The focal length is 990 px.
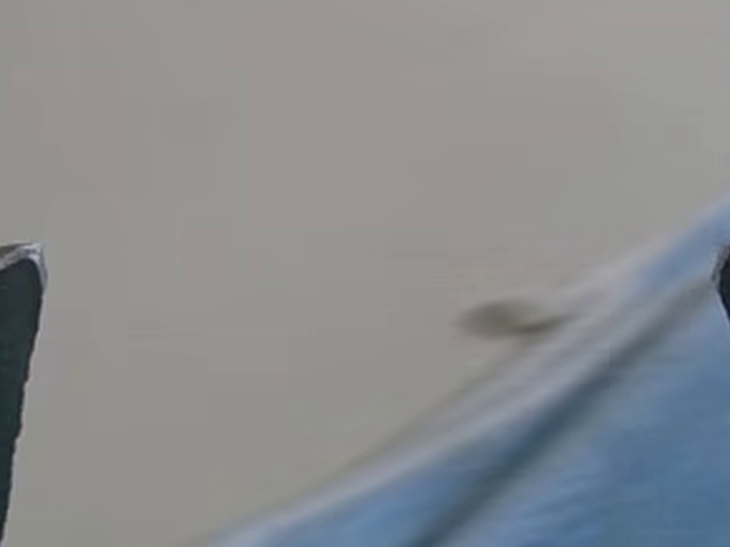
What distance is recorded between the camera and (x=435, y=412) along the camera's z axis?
21.8cm

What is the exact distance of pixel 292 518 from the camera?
0.187 metres

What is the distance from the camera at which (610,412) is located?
0.217m

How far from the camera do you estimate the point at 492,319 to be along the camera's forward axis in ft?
0.816

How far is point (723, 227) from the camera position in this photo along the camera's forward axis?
0.306 metres

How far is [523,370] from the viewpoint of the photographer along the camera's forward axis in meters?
0.235

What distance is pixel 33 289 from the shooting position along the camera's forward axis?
99mm

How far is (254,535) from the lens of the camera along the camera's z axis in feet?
0.598

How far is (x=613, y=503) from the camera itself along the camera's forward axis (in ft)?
0.643

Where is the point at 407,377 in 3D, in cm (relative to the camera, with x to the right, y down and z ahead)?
(0.9, 2.3, 22.6)

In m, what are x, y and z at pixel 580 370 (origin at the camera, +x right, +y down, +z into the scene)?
(0.049, 0.022, 0.233)
